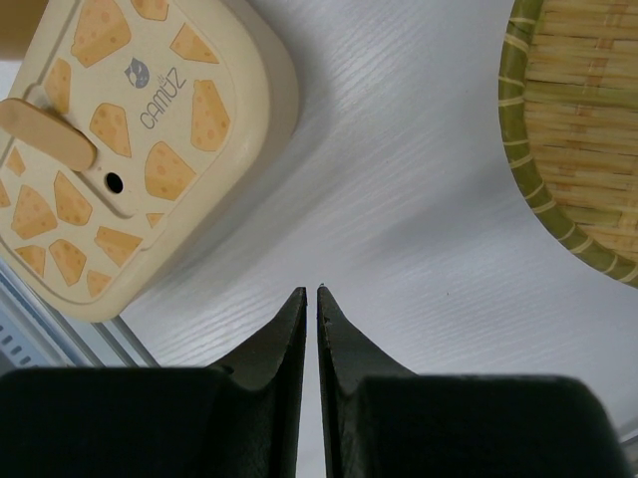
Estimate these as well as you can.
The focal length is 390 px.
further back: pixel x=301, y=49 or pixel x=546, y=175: pixel x=301, y=49
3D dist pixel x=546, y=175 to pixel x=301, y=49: 11.8 centimeters
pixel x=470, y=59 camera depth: 16.0 centimeters
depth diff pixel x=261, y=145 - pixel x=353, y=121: -3.3 centimeters
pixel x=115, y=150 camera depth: 16.9 centimeters
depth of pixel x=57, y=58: 15.9 centimeters
